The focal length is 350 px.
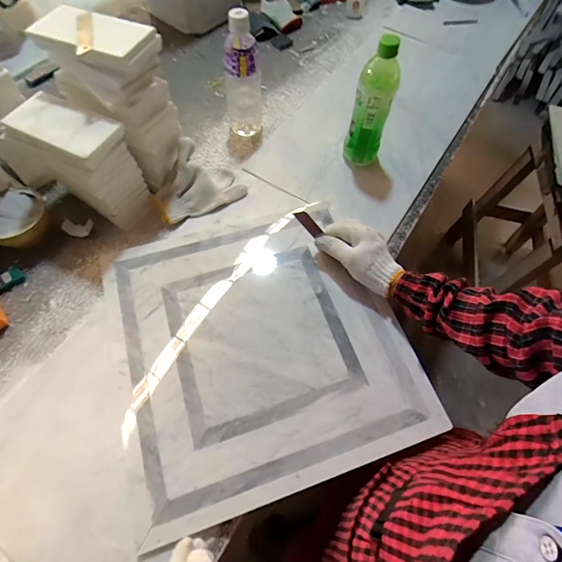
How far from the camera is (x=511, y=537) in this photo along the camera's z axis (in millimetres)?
187

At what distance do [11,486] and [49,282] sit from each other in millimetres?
279

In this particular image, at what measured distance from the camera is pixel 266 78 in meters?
0.820

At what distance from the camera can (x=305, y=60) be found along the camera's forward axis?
87.6cm

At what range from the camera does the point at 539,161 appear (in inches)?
39.74

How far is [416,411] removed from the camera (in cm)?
46.3

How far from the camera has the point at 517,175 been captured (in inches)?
45.09

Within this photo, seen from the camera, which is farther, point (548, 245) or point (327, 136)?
point (548, 245)

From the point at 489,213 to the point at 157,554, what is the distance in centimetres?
143.6

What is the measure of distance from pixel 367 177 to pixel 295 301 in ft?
0.959

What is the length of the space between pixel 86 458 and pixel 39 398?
0.351 ft

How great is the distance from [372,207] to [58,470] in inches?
24.47

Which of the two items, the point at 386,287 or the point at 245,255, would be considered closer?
the point at 386,287

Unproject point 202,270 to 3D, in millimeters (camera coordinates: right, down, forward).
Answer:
(-122, -16, 549)

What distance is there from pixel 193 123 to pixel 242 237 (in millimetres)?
343

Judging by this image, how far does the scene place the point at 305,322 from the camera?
51.7cm

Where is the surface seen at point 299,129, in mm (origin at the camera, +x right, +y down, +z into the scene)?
(39, -318, 744)

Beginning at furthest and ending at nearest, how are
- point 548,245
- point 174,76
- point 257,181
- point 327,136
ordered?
point 548,245 → point 174,76 → point 327,136 → point 257,181

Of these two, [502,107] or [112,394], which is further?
[502,107]

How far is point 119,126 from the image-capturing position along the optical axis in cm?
48.4

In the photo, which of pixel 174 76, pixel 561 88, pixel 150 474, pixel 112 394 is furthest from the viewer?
pixel 561 88

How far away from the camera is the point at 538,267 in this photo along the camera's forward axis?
3.140 feet

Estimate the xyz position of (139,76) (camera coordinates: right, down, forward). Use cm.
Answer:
(-18.7, -27.0, 46.9)
